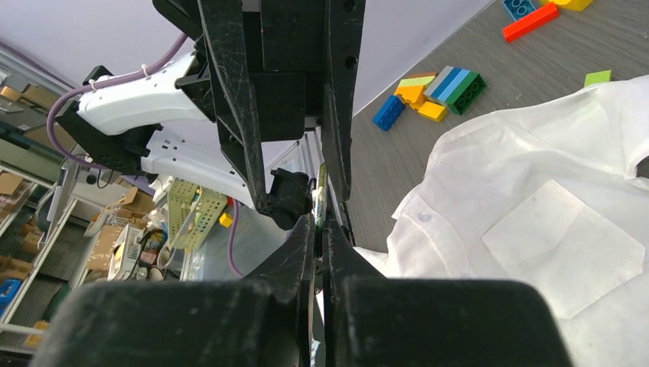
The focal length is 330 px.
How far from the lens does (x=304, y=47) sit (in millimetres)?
206

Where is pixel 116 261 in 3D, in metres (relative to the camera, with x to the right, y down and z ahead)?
(-1.640, 0.605, 2.565)

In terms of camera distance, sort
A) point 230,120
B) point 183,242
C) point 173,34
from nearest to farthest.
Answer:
point 230,120 → point 173,34 → point 183,242

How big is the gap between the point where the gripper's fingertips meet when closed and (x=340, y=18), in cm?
12.0

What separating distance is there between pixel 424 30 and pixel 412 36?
0.028 metres

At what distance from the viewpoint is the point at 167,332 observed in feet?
0.102

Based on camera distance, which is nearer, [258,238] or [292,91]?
[292,91]

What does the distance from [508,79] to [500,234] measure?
28.6 centimetres

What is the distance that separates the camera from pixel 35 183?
342.9cm

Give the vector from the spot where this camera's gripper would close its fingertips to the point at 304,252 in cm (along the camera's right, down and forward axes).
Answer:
(-0.3, 0.3, -5.2)

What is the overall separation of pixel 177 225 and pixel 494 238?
0.919 meters

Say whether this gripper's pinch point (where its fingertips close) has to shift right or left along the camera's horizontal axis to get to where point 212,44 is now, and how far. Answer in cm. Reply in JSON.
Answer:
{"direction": "left", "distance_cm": 5.7}

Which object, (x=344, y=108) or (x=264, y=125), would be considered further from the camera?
(x=264, y=125)

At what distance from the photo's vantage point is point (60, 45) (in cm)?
64.4

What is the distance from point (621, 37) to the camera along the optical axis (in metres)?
0.425

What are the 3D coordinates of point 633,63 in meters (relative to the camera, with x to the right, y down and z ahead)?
(0.372, -0.147, 0.398)

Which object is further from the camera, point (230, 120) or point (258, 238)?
point (258, 238)

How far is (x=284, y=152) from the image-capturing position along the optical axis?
903mm

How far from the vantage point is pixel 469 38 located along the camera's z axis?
0.625 m

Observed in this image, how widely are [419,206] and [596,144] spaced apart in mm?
217

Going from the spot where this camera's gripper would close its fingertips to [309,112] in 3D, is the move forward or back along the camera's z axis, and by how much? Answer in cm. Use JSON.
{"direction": "forward", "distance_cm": 8.6}

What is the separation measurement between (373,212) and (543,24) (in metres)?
0.406

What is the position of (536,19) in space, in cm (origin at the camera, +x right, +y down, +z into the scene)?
(33.2, -26.2, 51.8)

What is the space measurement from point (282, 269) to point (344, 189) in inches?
4.10

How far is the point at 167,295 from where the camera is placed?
3.3 centimetres

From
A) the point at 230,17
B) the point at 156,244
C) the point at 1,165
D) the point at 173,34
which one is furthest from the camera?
the point at 1,165

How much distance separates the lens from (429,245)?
1.106 ft
